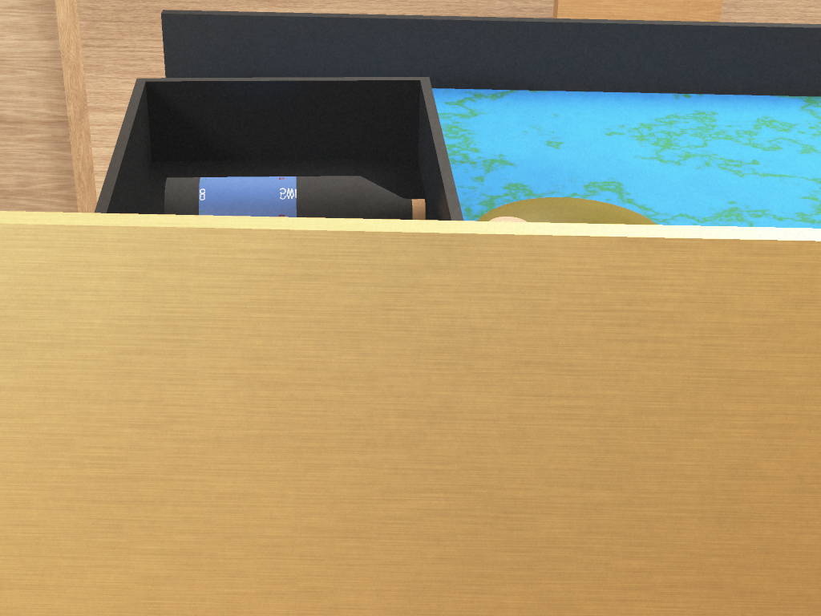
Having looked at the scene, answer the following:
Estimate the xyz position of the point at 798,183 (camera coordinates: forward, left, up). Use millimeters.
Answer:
(1881, -537, 173)

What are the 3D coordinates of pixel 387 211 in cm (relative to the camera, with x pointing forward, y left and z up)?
(163.5, 2.8, 11.6)

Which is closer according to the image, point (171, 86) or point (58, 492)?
point (58, 492)

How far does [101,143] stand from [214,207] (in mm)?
2420

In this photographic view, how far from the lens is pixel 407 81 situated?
1865 mm

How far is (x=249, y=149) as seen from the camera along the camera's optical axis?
1897 mm

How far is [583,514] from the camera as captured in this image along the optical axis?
105.3cm

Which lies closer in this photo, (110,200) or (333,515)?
(333,515)

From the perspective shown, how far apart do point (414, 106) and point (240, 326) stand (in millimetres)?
964

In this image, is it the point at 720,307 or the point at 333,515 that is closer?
the point at 720,307

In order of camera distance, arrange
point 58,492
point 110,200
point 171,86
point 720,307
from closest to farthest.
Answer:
point 720,307 < point 58,492 < point 110,200 < point 171,86

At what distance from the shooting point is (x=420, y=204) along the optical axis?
1652 mm

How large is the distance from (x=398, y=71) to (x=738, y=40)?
540 mm

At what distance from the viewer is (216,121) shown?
1.874 metres

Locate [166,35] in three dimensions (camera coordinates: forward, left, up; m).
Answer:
(2.149, 0.387, 0.431)

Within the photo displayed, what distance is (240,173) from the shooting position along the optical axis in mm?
1865

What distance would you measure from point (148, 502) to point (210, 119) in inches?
36.27

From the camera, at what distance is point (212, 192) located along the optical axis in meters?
1.609

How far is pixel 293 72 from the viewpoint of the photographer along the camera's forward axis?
7.142 ft

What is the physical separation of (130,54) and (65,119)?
1.985 metres

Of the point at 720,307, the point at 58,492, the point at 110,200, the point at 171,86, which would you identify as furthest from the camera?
the point at 171,86

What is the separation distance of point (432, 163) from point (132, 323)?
2.560 ft

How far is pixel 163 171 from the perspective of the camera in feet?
6.124
